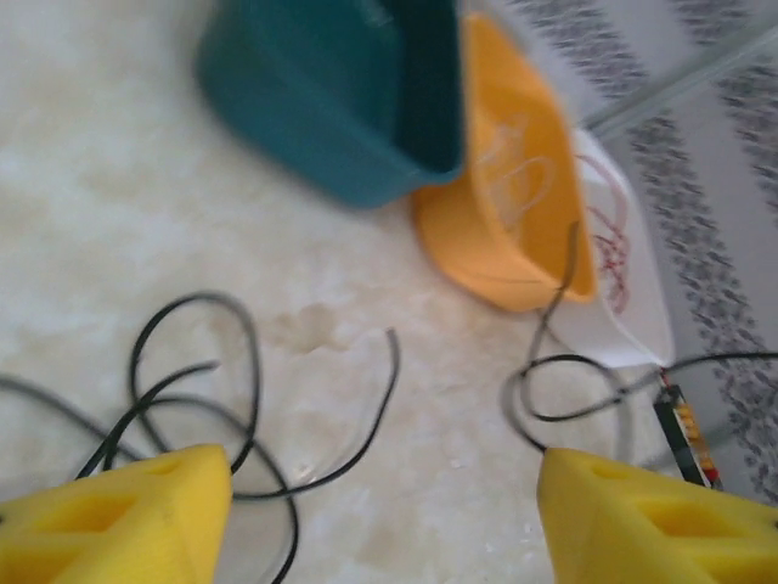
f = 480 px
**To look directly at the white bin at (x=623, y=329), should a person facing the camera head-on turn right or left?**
left

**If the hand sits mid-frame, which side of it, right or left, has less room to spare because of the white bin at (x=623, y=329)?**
right

